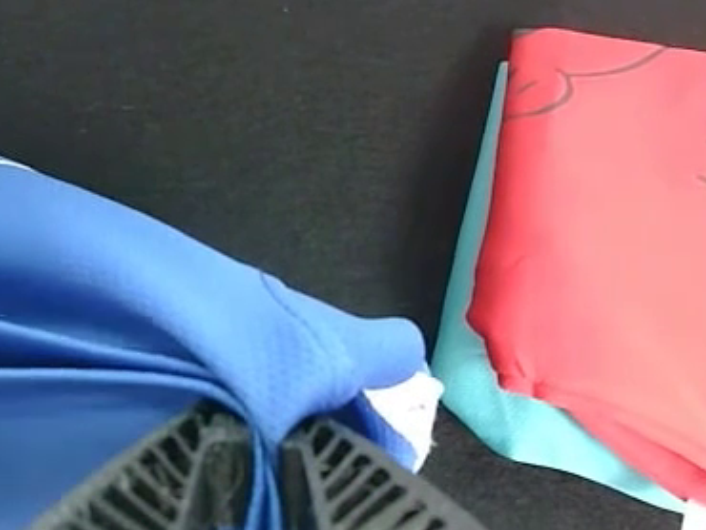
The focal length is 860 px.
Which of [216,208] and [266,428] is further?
[216,208]

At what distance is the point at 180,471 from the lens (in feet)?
0.37

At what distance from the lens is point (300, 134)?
0.31 metres

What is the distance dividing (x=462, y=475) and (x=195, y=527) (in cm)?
19.0

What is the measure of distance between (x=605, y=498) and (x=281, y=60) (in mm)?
190

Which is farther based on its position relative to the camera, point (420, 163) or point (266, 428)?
point (420, 163)

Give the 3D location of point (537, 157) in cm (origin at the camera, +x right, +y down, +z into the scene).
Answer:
(5.7, -3.4, 27.5)

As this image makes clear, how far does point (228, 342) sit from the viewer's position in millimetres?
134

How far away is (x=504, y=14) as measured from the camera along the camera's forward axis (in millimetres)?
344

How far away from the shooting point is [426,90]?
32.7cm

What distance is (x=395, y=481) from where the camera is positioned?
0.11m

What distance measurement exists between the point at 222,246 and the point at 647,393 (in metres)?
0.14

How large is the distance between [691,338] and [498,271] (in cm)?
5.8

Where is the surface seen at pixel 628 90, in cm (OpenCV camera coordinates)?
(8.8, -5.6, 28.6)

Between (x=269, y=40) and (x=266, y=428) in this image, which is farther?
(x=269, y=40)

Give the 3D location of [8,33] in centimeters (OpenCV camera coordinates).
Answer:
(-12.2, -8.2, 30.3)

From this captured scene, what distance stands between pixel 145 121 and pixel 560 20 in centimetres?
16.6

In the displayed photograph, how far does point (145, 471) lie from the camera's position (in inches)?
4.25

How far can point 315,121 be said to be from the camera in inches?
12.39

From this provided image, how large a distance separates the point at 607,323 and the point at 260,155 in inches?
5.11

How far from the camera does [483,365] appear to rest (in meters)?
0.27
